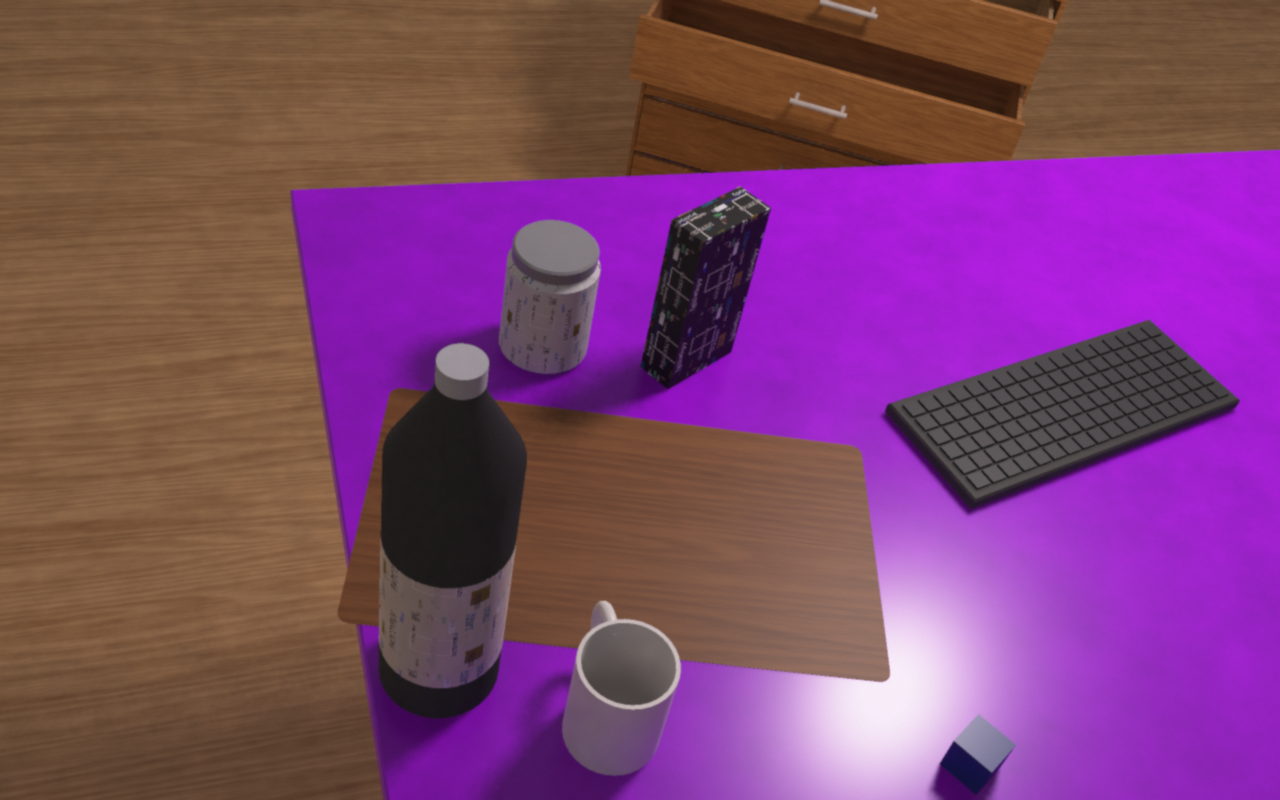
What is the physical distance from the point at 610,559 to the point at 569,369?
0.708 ft

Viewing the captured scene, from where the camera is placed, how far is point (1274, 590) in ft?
3.702

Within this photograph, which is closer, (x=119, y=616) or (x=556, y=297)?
(x=556, y=297)

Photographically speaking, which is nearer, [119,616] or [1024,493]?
[1024,493]

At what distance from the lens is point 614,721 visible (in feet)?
2.804

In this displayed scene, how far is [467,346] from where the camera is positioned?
0.737 meters

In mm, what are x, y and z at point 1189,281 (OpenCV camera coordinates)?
(621, -134, 1445)

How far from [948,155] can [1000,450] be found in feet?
4.502

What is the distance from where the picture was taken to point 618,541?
1053mm

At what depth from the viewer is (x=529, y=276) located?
110.3cm

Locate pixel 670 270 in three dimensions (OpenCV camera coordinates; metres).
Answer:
(0.027, -0.113, 1.114)

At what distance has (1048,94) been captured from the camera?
3639 millimetres

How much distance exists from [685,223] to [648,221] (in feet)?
0.957

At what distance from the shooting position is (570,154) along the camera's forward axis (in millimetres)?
3067

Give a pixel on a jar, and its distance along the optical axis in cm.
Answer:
(549, 296), 110.7 cm

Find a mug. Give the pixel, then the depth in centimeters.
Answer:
[624, 678], 93.9 centimeters

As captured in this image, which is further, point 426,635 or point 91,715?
point 91,715

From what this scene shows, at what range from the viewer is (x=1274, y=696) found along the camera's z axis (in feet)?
3.427

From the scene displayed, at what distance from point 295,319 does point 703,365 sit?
1509 millimetres
